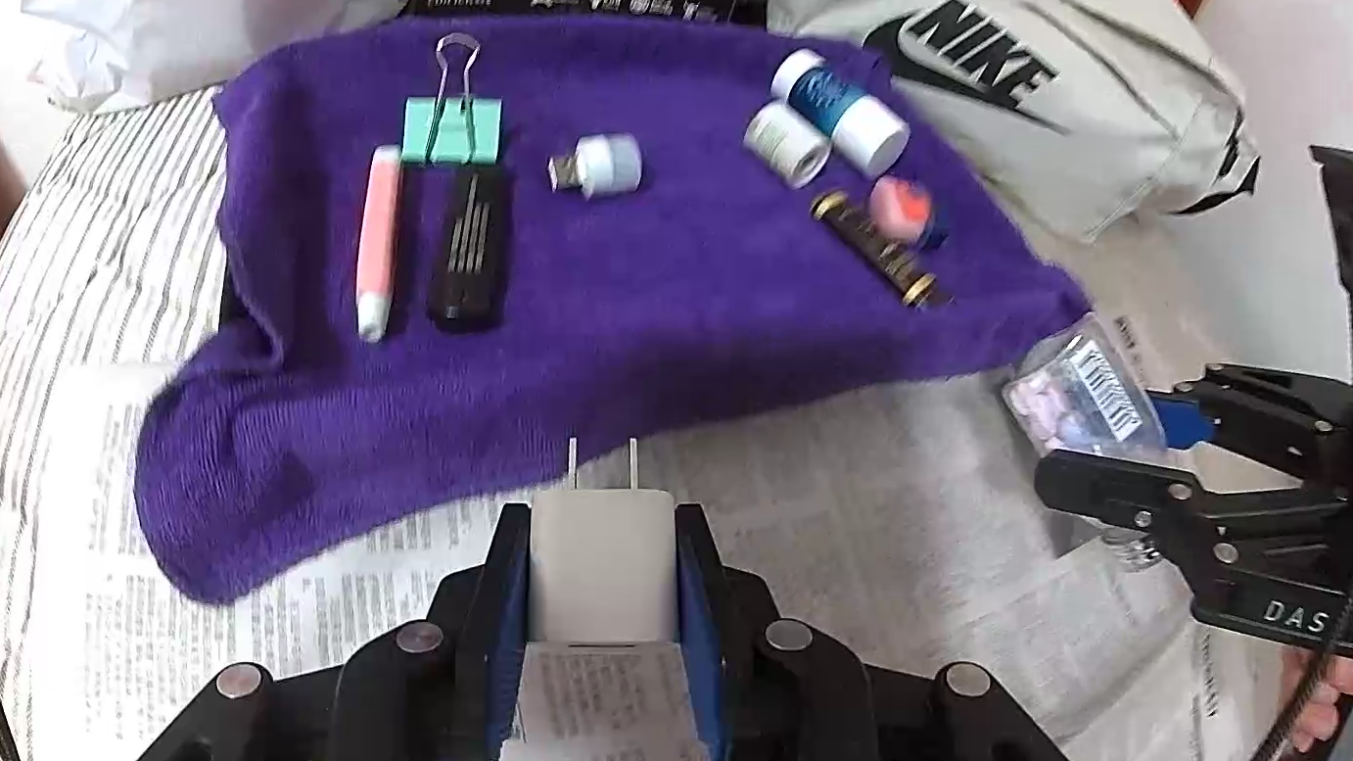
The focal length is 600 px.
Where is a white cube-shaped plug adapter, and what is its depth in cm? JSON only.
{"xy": [601, 548], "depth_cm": 10.1}
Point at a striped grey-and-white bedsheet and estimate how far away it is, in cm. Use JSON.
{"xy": [112, 258], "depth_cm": 19.4}
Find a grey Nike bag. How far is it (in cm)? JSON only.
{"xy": [1014, 14], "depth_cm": 25.6}
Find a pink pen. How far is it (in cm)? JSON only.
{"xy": [378, 230], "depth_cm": 19.4}
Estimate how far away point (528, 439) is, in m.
0.161
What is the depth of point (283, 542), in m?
0.145
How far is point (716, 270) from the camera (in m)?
0.228
